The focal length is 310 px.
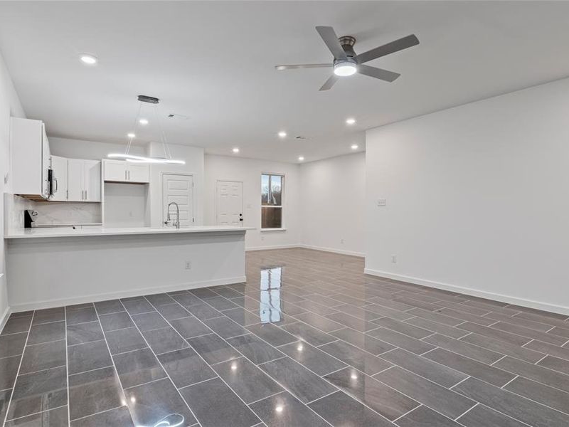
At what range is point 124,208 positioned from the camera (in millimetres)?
7130

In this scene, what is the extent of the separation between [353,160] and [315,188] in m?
1.65

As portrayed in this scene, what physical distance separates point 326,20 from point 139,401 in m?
3.05

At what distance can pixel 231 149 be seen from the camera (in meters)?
7.87

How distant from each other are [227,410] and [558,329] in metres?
3.44

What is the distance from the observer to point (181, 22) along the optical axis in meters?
2.53

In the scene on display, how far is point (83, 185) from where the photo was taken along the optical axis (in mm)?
6363

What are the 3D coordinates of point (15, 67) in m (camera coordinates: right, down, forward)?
(-2.88, -1.56, 3.29)

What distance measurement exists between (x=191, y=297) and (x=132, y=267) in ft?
2.96

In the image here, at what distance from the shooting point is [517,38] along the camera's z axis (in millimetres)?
2798

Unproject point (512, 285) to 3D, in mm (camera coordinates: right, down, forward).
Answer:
(2937, 932, 4092)

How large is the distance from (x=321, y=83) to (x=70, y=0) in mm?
2523

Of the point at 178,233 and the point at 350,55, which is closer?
the point at 350,55

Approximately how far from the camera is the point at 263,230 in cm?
946

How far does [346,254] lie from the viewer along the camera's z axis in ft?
28.2

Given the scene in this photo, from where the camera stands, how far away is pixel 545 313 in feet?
12.3

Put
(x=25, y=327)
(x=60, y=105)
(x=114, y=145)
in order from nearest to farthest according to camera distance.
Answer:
(x=25, y=327) → (x=60, y=105) → (x=114, y=145)

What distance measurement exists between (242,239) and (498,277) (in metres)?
3.69

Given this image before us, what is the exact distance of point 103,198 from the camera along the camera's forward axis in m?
6.56

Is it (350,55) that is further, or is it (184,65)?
(184,65)

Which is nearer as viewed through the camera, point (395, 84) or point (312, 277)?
point (395, 84)

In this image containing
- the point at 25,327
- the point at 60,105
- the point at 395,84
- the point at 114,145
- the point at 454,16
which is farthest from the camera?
the point at 114,145

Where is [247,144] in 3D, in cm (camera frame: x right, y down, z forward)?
(-85, -160, 720)
